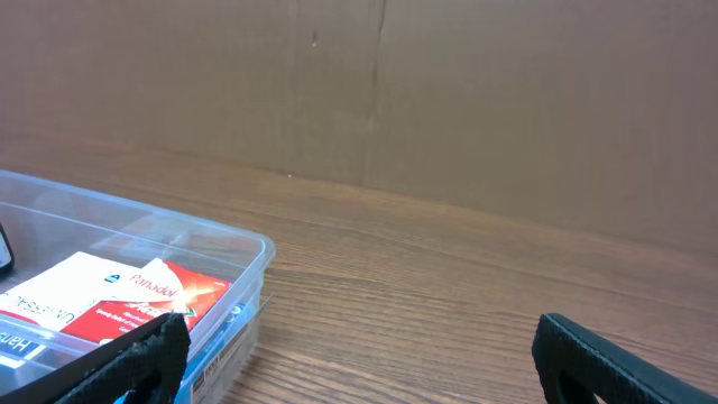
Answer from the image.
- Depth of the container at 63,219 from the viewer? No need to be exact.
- 34 cm.
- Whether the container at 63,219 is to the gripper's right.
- Nope.
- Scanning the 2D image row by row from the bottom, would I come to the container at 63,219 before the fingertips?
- Nope.
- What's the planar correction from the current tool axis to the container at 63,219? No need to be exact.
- 27 cm to the left, 8 cm down.
